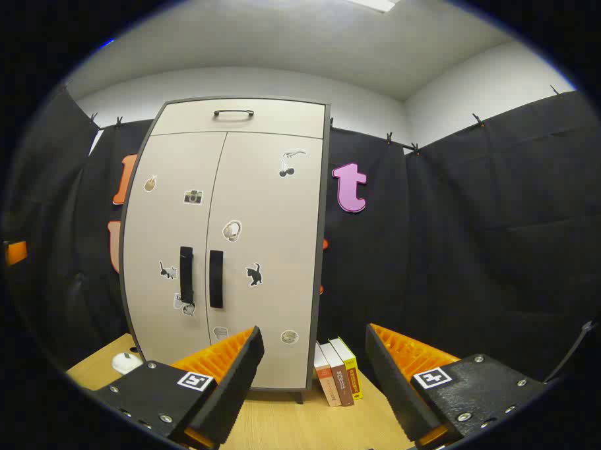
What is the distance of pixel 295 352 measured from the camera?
18.40 inches

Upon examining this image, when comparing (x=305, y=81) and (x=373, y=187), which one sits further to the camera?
(x=305, y=81)

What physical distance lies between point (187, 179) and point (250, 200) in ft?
0.641

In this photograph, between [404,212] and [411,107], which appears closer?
[404,212]

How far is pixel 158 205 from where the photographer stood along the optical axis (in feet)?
1.554

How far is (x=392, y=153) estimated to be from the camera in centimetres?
115.9

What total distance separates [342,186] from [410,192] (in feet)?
1.556

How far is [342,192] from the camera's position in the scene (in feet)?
3.455

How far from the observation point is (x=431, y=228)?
987 mm

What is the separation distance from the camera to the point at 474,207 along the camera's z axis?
0.742m

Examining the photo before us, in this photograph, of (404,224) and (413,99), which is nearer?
(404,224)

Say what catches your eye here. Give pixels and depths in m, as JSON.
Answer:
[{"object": "cabinet", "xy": [231, 253], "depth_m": 0.483}]

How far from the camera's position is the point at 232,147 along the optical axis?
51.7 cm

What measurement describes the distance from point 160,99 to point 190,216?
2.061 metres

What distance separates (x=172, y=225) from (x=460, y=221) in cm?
115.9

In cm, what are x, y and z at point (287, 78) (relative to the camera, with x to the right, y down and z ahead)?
(-16.1, -177.6, 173.3)

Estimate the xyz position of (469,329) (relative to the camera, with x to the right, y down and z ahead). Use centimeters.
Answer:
(76.1, 53.3, 61.5)

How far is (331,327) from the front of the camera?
951 mm
